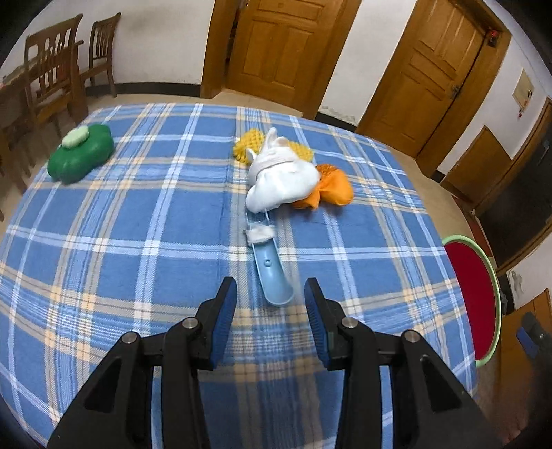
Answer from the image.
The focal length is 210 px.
distance camera the table located at x=103, y=242
Reply in plain English.
It's about 12.8 centimetres away.

distance camera the spot at pixel x=344, y=54
Reply in plain English.
It's about 105.8 centimetres away.

distance camera the spot at pixel x=192, y=187
Reply in plain English.
It's about 18.0 centimetres away.

distance camera the spot at pixel x=177, y=206
Reply in plain English.
It's about 16.5 centimetres away.

distance camera the spot at pixel x=417, y=178
Reply in plain English.
It's about 159.5 centimetres away.

